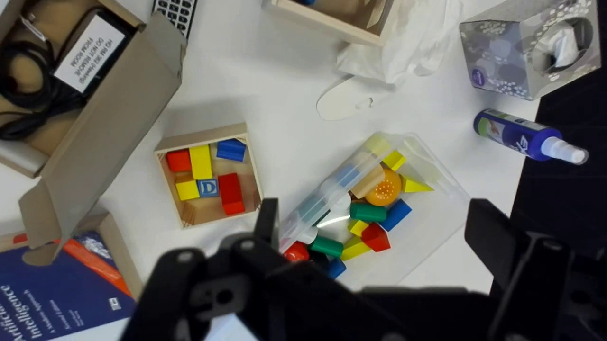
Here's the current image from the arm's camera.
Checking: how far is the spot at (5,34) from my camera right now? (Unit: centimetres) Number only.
42.4
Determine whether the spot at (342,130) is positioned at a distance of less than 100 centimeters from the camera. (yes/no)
Yes
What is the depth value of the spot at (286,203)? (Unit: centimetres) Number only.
61.9
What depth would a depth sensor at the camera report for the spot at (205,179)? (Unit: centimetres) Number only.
54.1
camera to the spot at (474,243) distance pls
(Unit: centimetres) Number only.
15.2
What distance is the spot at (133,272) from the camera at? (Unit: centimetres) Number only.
59.2
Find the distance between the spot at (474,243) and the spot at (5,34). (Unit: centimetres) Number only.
55.3
